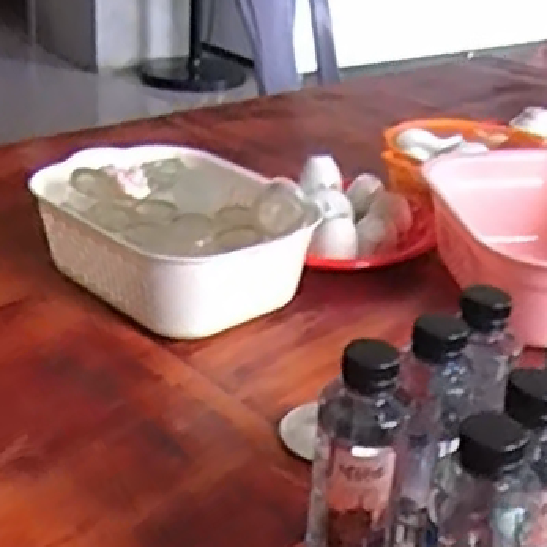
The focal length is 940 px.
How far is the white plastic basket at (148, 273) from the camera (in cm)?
98.9
